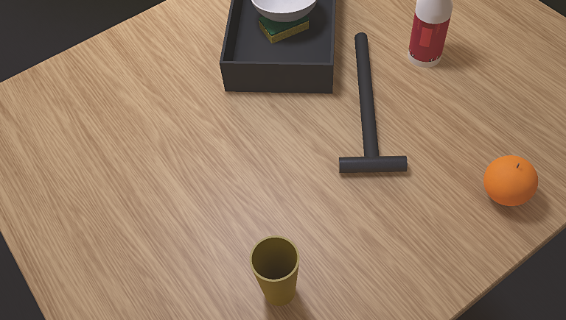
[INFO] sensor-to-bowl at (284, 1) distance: 46in.
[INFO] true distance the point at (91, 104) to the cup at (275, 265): 20in.
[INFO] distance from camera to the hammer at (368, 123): 39in.
